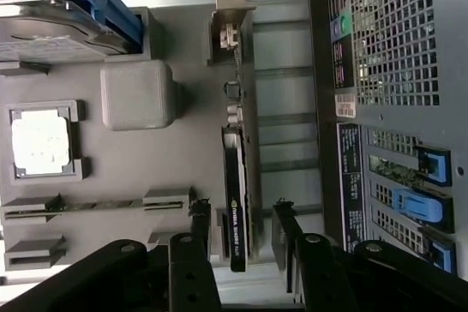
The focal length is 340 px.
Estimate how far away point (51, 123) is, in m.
0.26
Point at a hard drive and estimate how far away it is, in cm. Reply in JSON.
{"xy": [27, 33], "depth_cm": 15.9}
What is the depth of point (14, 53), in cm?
20.8
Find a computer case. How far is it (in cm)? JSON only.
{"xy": [405, 75], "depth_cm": 17.2}
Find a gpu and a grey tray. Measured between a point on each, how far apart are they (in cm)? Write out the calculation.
Gpu: pixel (236, 187), depth ~ 20.4 cm
Grey tray: pixel (182, 153), depth ~ 27.6 cm
Difference in the image plane ~ 4.3 cm
Depth difference = 27.6 - 20.4 = 7.2 cm
Straight-line distance = sqrt(difference in the image plane**2 + depth difference**2) = sqrt(4.3**2 + 7.2**2) = 8.4 cm
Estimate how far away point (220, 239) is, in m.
0.25
